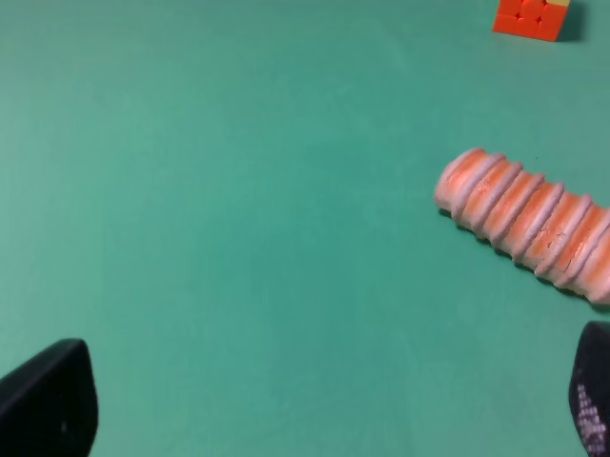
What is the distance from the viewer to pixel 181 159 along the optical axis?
1.463 feet

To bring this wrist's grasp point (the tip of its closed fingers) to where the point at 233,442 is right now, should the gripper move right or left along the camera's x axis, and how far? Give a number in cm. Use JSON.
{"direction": "left", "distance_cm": 4.8}

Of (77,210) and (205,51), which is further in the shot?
(205,51)

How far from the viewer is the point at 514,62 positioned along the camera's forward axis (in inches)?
19.69

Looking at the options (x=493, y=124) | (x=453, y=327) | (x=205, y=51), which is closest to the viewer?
(x=453, y=327)

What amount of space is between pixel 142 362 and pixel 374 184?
335mm

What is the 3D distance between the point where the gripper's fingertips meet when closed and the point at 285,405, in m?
0.231

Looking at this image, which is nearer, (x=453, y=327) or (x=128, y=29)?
(x=453, y=327)

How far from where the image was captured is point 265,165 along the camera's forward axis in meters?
0.442

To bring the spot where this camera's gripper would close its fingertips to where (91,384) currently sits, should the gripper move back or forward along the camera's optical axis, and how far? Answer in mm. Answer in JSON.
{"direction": "back", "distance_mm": 20}

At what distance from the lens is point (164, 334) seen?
14.45 inches

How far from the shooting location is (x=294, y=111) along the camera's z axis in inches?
18.58

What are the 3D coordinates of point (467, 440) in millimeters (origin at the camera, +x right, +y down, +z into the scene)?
(89, 119, 332)

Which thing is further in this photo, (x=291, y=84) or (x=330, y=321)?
(x=291, y=84)

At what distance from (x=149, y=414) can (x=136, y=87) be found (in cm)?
42.1

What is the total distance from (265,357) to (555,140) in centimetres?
28.0

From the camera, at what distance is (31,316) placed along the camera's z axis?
374 millimetres

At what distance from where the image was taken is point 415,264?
1.293 feet

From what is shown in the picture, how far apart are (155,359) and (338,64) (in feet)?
0.960

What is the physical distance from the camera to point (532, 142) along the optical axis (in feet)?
1.481

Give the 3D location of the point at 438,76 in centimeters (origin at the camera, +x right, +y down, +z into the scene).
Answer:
(10.9, -13.2, 49.2)

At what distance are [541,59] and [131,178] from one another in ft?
1.171

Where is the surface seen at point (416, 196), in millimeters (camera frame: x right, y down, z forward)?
(77, -26, 425)

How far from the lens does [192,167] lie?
1.449 feet

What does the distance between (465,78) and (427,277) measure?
0.646 feet

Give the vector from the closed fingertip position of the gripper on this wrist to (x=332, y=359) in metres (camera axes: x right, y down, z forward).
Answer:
(0.010, 0.049, 0.234)

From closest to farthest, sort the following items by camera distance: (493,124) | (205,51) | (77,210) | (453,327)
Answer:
1. (453,327)
2. (77,210)
3. (493,124)
4. (205,51)
